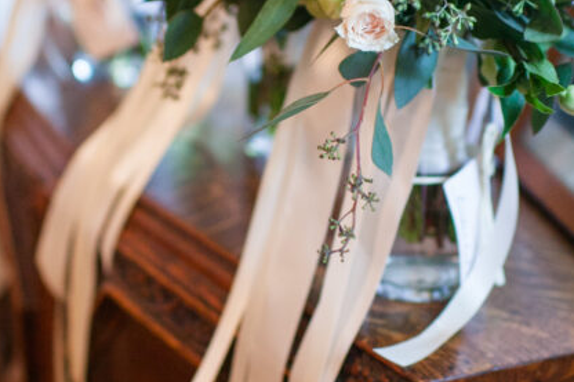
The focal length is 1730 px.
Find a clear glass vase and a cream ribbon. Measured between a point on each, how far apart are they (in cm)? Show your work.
Clear glass vase: at (427, 196), depth ≈ 113.1 cm
Cream ribbon: at (94, 242), depth ≈ 131.9 cm
Gap in the image plane ≈ 24.3 cm
Depth gap = 131.9 − 113.1 = 18.8 cm
Distance = √(gap in the image plane² + depth gap²) = √(24.3² + 18.8²) = 30.7 cm
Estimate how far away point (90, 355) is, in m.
1.401
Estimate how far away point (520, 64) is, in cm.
101.7
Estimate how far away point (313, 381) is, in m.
1.057
